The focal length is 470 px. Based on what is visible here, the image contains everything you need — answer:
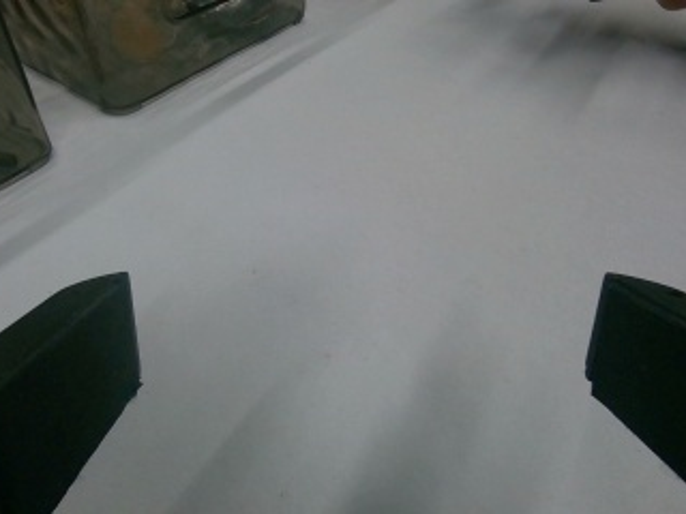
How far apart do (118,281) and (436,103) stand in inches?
8.33

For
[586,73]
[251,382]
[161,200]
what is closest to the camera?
[251,382]

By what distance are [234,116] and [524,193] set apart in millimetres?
137

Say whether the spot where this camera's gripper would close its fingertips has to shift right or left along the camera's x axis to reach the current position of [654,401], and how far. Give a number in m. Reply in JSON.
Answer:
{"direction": "right", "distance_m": 0.045}

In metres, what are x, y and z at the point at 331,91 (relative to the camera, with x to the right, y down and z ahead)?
(-0.006, -0.087, 0.243)

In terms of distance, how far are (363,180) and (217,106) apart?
8.2 centimetres

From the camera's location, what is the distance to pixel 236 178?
0.625 ft

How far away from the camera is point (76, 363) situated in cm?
6.4

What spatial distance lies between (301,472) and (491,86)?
0.235 m

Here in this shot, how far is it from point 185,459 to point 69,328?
0.233 ft

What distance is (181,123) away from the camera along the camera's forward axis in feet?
0.682

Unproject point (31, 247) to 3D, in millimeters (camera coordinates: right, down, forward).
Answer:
(-107, -3, 154)

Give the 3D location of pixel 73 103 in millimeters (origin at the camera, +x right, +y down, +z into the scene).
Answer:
(-123, -70, 206)

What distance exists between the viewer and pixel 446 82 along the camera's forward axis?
26.5cm

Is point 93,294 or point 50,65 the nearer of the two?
point 93,294

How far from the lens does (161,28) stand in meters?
0.197

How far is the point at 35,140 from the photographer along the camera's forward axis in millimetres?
172

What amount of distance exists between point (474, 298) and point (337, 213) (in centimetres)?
6.2

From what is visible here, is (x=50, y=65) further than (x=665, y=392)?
Yes

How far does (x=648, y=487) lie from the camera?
134 millimetres

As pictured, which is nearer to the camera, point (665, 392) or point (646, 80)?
point (665, 392)

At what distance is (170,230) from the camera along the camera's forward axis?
168 millimetres

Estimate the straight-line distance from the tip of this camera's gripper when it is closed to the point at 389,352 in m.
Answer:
0.044

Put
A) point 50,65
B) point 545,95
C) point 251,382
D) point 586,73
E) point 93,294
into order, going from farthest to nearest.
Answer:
point 586,73 → point 545,95 → point 50,65 → point 251,382 → point 93,294

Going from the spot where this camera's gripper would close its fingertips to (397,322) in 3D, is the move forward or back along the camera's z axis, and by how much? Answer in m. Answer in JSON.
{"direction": "forward", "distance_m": 0.044}

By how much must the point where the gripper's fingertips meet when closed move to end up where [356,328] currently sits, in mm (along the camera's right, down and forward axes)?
(1, 16, 40)

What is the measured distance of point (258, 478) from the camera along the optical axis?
0.392ft
